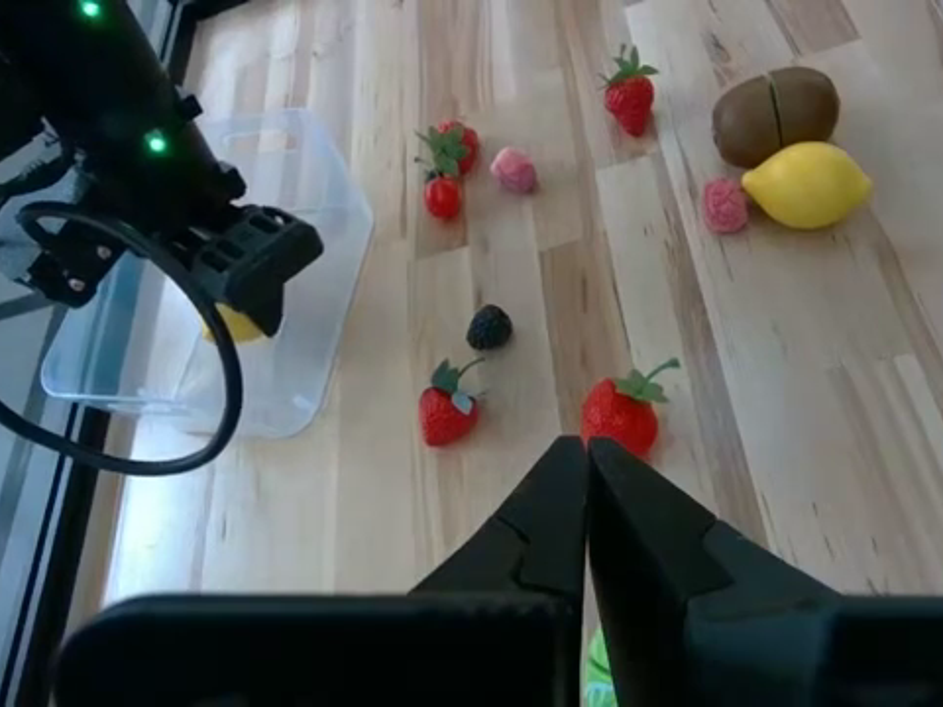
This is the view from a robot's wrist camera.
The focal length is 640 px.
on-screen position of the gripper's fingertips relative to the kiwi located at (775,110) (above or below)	below
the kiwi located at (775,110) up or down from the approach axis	up
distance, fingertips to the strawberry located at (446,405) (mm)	233
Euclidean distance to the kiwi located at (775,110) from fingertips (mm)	287
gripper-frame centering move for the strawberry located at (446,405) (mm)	59 to the left, 82 down
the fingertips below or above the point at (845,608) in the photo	above
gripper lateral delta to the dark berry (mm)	37 to the left
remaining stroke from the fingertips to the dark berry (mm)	238
